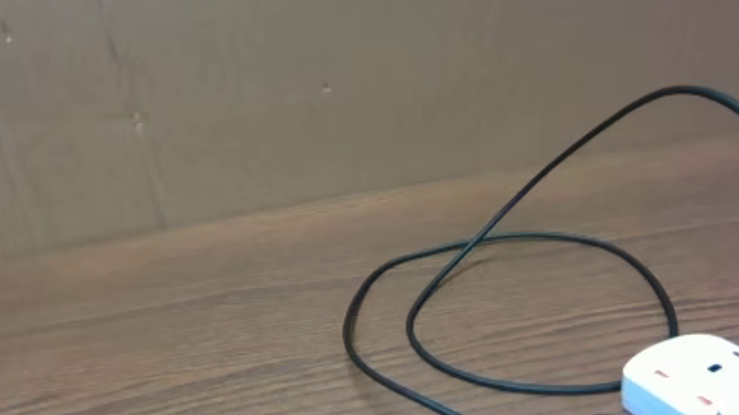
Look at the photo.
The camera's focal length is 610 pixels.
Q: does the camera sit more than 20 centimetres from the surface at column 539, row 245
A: Yes.
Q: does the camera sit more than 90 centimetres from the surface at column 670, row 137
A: No.
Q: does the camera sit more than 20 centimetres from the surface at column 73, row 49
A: Yes.
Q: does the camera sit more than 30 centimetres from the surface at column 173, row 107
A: Yes.
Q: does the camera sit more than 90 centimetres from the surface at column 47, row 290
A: No.
